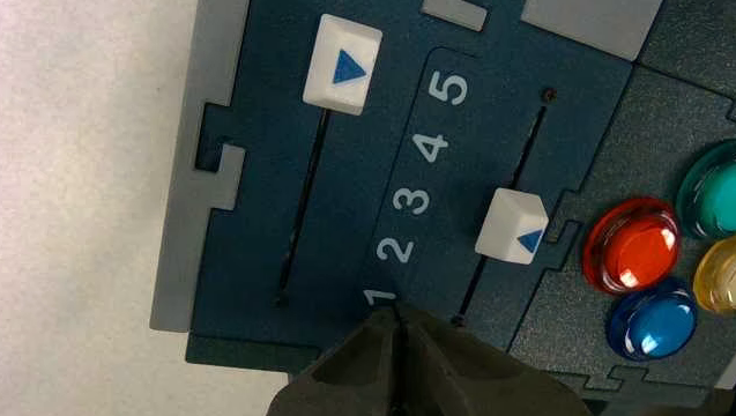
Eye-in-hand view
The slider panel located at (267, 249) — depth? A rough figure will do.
roughly 0.13 m

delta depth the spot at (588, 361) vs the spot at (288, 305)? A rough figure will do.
roughly 0.04 m

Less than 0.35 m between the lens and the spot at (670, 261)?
yes

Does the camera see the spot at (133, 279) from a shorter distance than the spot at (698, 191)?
no

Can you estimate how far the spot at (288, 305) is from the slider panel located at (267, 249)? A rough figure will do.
roughly 0.02 m

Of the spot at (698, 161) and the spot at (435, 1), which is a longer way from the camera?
the spot at (698, 161)

